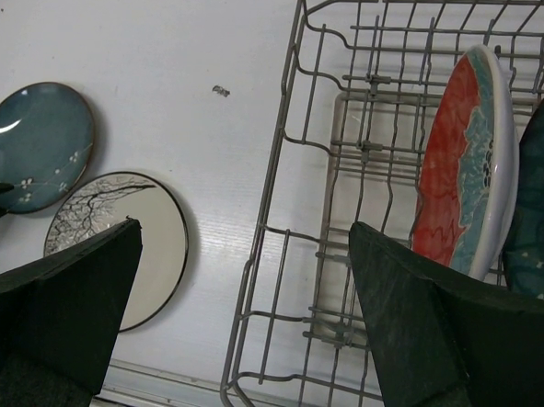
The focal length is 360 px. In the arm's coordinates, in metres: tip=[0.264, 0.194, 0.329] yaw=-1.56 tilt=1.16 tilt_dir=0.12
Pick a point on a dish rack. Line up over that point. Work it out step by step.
Dish rack: at (379, 39)
Where the gripper would land: (315, 267)
Offset right in the image ≈ 0.095 m
Offset up in the image ≈ 0.274 m
Image right, in the arm's axes = (cos(yaw), sin(yaw)) = (cos(-1.56), sin(-1.56)) = (0.011, -1.000)
Image up, in the arm's axes = (-sin(yaw), cos(yaw)) = (1.000, 0.011)
Move = offset right × image right + offset up × image up = 0.095 × (0.011, -1.000) + 0.274 × (1.000, 0.011) = (0.275, -0.092) m
Target = tip + move = (0.264, 0.194) + (0.275, -0.092) = (0.539, 0.102) m
Length of the move = √(0.275² + (-0.092)²) = 0.290 m
Lined up already (within 0.02 m)? 0.290 ≥ 0.02, so no
